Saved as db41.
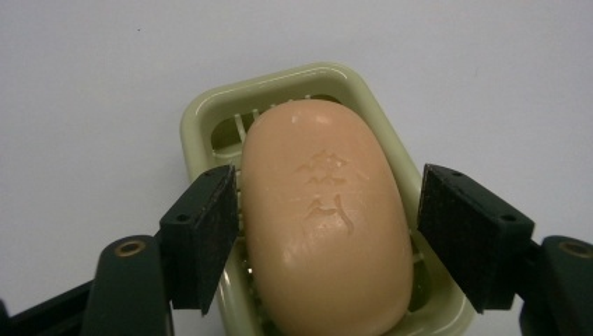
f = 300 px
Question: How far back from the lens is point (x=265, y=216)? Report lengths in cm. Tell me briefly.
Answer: About 7.8 centimetres.

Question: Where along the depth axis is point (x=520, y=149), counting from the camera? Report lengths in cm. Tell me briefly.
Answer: Its depth is about 16.2 centimetres.

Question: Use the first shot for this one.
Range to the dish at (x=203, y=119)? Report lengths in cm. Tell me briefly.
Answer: 12.9 centimetres.

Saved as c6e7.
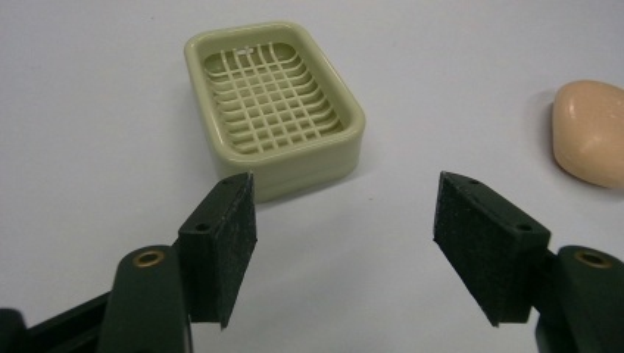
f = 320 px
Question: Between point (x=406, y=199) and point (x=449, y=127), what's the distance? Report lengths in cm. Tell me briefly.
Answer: Around 7.3 centimetres.

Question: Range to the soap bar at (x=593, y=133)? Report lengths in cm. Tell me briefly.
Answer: The camera is 19.4 centimetres from the soap bar at (x=593, y=133).

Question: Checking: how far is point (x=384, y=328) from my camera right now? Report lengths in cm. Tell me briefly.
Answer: The camera is 14.3 centimetres from point (x=384, y=328).

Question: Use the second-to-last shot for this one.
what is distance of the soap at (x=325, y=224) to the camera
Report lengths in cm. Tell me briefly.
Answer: It's 7.4 centimetres away.

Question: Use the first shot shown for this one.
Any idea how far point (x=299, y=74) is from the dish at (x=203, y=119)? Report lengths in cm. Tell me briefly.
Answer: I get 4.7 centimetres.

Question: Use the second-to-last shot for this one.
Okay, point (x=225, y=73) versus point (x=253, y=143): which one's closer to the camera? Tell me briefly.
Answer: Point (x=253, y=143) is closer to the camera.

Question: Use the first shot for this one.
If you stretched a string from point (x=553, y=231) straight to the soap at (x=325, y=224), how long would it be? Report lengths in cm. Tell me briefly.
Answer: roughly 13.4 centimetres

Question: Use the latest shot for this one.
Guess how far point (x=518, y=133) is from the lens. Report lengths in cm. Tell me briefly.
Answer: Estimated at 22.3 centimetres.

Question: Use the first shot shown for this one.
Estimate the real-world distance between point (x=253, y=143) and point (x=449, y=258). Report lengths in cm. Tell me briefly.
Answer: Approximately 6.3 centimetres.

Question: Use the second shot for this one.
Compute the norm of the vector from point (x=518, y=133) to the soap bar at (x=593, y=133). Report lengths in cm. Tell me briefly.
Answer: It's about 4.0 centimetres.

